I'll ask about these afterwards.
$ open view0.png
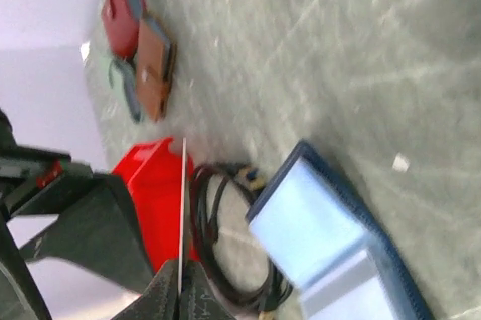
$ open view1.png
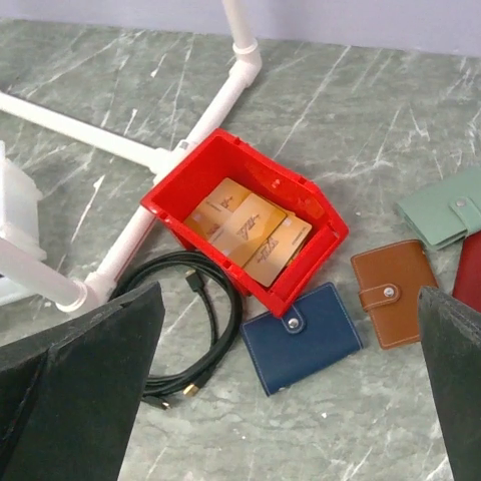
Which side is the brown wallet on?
right

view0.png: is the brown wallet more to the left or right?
left

